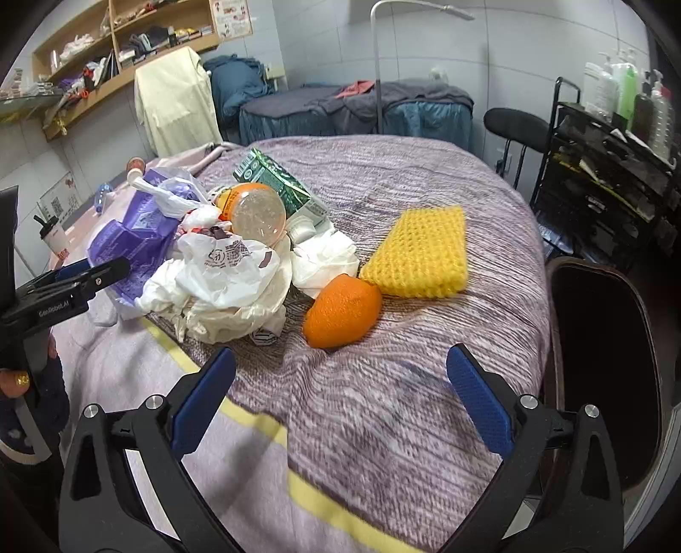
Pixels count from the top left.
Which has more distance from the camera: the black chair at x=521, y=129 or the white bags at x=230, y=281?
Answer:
black chair
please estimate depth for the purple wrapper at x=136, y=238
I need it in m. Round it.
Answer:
0.18
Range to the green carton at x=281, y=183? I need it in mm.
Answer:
255
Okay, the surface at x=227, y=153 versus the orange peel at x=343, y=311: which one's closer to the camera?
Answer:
orange peel at x=343, y=311
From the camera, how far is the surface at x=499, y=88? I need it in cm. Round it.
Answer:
77
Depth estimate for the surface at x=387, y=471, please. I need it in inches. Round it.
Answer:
4
